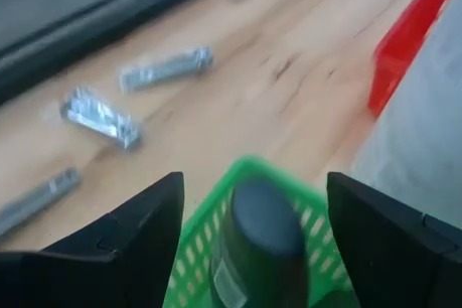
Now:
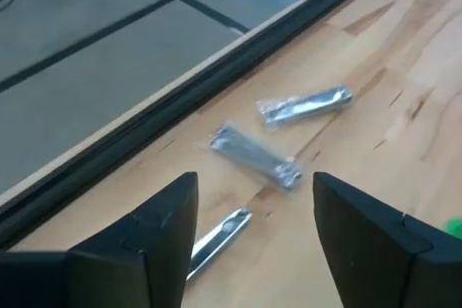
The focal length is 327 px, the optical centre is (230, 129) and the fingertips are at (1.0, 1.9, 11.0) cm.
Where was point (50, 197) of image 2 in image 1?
out of view
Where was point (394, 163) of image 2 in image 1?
[246, 120]
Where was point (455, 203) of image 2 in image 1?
[299, 154]
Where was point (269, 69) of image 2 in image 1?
[143, 37]
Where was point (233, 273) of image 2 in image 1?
[48, 231]
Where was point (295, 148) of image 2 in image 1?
[148, 110]
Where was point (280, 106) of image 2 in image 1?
[140, 69]
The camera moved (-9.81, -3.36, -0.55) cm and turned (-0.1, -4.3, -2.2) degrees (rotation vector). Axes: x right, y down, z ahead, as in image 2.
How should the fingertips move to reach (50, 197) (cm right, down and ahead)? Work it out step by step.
In image 1: out of view, so can't triangulate
Depth by eye ≈ 22.6 cm
Right of the camera = (x − centre x) × depth / focal length = (50 − 230) × 22.6 / 327 = -12.4 cm
Down from the camera = (y − centre y) × depth / focal length = (197 − 129) × 22.6 / 327 = 4.7 cm
From the fingertips = (right, down, depth) − fingertips = (-12.4, 4.7, 22.6) − (1.0, 1.9, 11.0) = (-13.4, 2.8, 11.6) cm
Between the fingers? no
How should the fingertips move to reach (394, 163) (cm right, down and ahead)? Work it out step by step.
In image 1: (246, 120)
Lens distortion: small
With the camera's turn undone = (246, 120) rotated by (0.1, 4.3, 2.2) degrees = (271, 120)
Parallax in x = 271 − 394 = -123 px
Pixels from centre = 271 − 230 = 41 px
Depth = (focal length × move right − pixels from centre × move ahead) / parallax = (327 × (-9.81) − 41 × (-0.55)) / (-123) = (-3207.87 − (-22.55)) / (-123) = -3185.32 / (-123) = 25.9 cm
Right of the camera = (x − centre x) × depth / focal length = (394 − 230) × 25.9 / 327 = 13.0 cm
Down from the camera = (y − centre y) × depth / focal length = (163 − 129) × 25.9 / 327 = 2.7 cm
From the fingertips = (right, down, depth) − fingertips = (13.0, 2.7, 25.9) − (1.0, 1.9, 11.0) = (12.0, 0.8, 14.9) cm
Between the fingers? no
